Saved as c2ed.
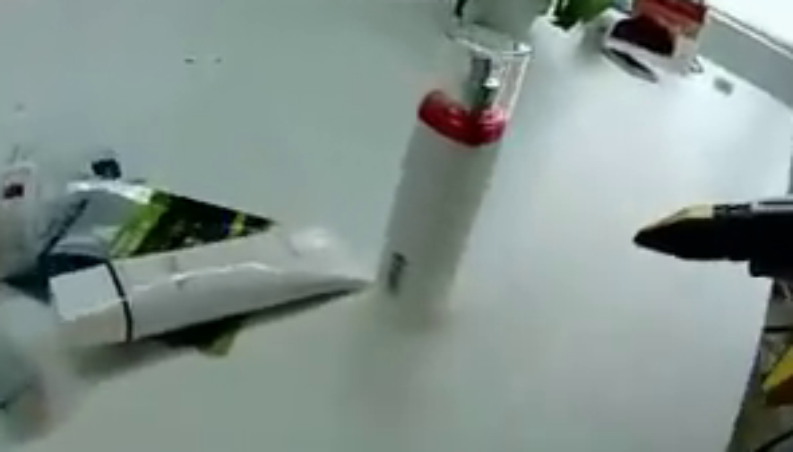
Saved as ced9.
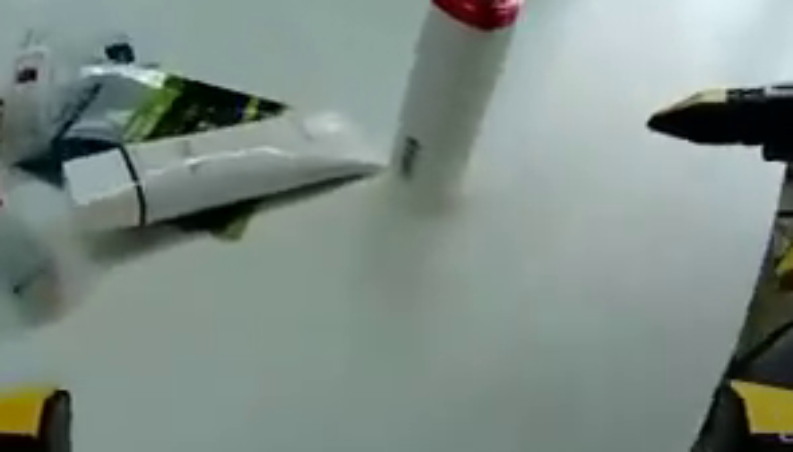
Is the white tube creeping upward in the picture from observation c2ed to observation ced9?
Yes
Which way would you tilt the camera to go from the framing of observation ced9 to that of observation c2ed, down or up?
Up
